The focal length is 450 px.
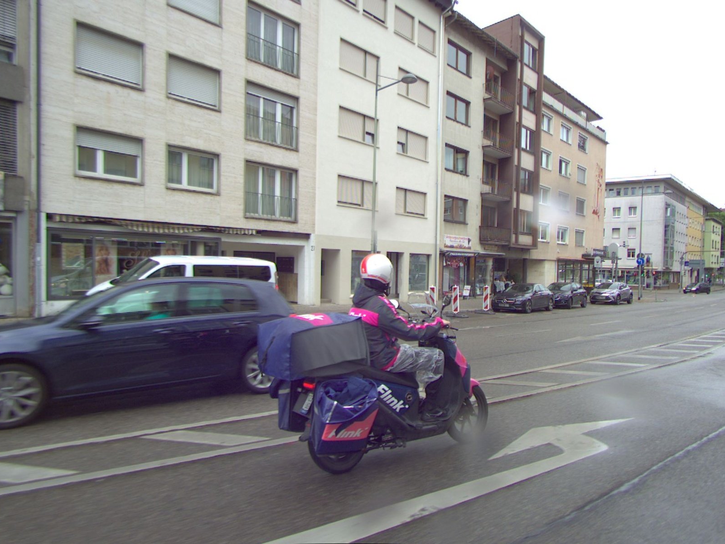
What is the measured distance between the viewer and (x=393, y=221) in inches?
910

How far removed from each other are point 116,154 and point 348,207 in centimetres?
981

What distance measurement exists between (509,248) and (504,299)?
38.2 feet

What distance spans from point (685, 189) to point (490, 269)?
211 ft

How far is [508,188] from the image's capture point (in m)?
31.0

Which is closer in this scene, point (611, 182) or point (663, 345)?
point (663, 345)

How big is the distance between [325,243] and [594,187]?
35.9 m

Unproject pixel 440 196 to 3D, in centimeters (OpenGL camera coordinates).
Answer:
(449, 420, -2610)

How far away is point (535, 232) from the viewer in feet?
112

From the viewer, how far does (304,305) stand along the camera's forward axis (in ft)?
10.3

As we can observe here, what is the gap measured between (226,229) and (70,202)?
17.0 feet

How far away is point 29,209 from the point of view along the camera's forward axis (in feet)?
40.2

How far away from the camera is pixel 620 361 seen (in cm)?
814

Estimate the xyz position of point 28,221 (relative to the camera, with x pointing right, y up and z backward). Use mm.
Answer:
(-9317, 1340, -12247)

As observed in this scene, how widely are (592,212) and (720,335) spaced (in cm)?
3600

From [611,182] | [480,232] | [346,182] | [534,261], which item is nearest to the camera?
[346,182]

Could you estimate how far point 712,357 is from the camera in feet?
29.1

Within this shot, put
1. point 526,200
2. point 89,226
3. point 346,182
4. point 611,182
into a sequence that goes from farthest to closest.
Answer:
1. point 611,182
2. point 526,200
3. point 346,182
4. point 89,226

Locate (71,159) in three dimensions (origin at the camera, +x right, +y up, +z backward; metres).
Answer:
(-8.52, 3.17, -12.90)

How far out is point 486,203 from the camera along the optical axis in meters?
31.1

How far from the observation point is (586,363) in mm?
7957

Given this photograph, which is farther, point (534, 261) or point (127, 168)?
point (534, 261)

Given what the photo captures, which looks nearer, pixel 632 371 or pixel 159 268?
pixel 632 371
